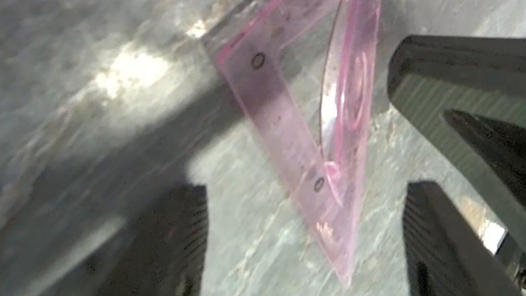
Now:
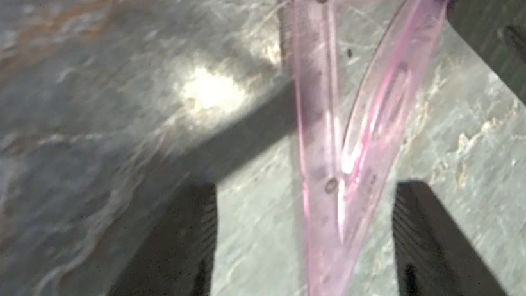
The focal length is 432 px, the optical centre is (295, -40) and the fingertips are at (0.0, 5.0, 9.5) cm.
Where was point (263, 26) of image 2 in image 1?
out of view
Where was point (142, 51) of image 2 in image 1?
[38, 12]
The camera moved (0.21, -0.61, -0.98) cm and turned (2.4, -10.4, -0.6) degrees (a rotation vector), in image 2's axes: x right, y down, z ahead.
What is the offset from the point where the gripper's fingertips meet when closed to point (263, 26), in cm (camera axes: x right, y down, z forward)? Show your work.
Same point in image 1: out of view, so can't triangulate
Depth by eye ≈ 9.7 cm
Right of the camera = (x − centre x) × depth / focal length = (263 − 295) × 9.7 / 432 = -0.7 cm
Down from the camera = (y − centre y) × depth / focal length = (26 − (-40)) × 9.7 / 432 = 1.5 cm
Offset = (right, down, depth) − fingertips = (-0.7, 1.5, 9.7) − (0.0, 5.0, 9.5) = (-0.7, -3.5, 0.2) cm
Between the fingers? no
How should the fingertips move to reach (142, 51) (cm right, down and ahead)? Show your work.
Same point in image 1: (38, 12)
Lens distortion: small, but non-square pixels can throw off triangulation
Depth by eye ≈ 8.3 cm
Right of the camera ≈ -2.9 cm
Down from the camera ≈ 1.6 cm
Offset = (right, down, depth) − fingertips = (-2.9, 1.6, 8.3) − (0.0, 5.0, 9.5) = (-2.9, -3.4, -1.2) cm
Between the fingers? no
